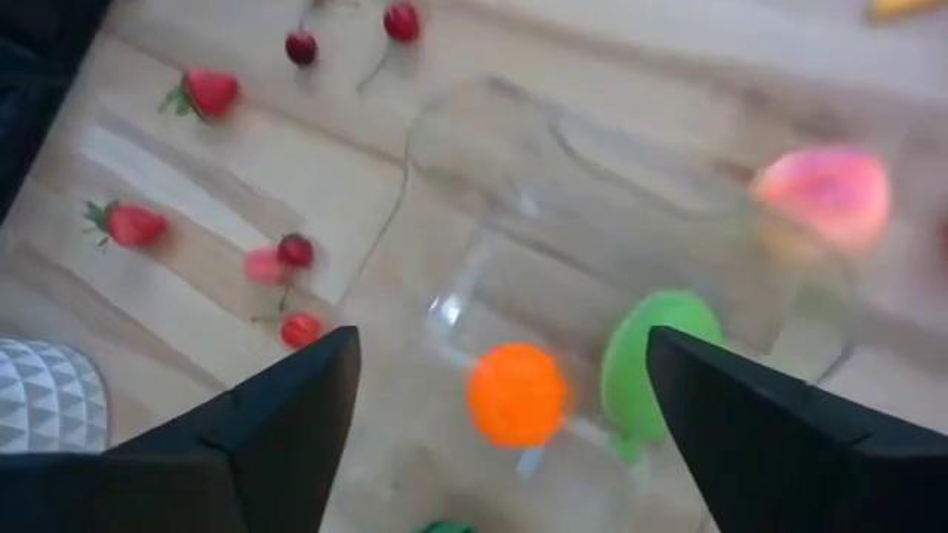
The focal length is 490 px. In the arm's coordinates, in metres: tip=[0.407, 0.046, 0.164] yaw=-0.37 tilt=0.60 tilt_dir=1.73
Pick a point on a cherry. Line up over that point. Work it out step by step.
Cherry: pixel (301, 42)
Spot straight below the gripper: (589, 340)
Gap right in the image ~ -0.183 m
Gap up in the image ~ 0.201 m
Image right, in the arm's axes = (cos(yaw), sin(yaw)) = (cos(-0.37), sin(-0.37)) = (0.932, -0.362)
Image up, in the arm's axes = (-sin(yaw), cos(yaw)) = (0.362, 0.932)
Move = gap right * image right + gap up * image up = -0.183 * (0.932, -0.362) + 0.201 * (0.362, 0.932) = (-0.098, 0.254) m
Target = tip + move = (0.407, 0.046) + (-0.098, 0.254) = (0.309, 0.300) m
Length of the move = sqrt((-0.098)**2 + 0.254**2) = 0.272 m
Lined up before moving (within 0.02 m)? 0.272 >= 0.02, so no
